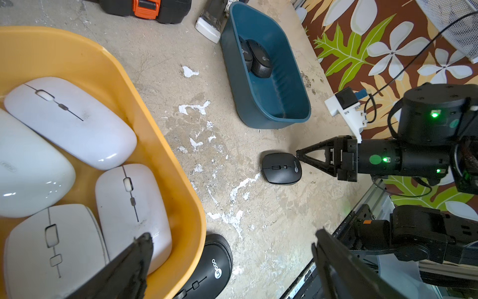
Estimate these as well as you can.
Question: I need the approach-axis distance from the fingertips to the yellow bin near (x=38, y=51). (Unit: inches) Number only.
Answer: 4.5

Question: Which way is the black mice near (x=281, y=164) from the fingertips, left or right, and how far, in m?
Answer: right by 0.082

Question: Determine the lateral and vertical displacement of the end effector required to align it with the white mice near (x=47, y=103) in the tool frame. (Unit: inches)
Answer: left by 7.2 / up by 2.0

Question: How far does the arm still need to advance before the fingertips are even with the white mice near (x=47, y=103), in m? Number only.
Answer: 0.099

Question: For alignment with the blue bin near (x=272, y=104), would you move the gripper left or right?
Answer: right

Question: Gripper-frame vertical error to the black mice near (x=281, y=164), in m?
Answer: down by 0.082

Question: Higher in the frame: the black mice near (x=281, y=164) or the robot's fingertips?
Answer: the black mice near (x=281, y=164)

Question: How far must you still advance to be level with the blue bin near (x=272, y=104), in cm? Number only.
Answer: 33.2

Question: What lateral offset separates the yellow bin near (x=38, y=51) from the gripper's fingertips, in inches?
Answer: left by 7.3

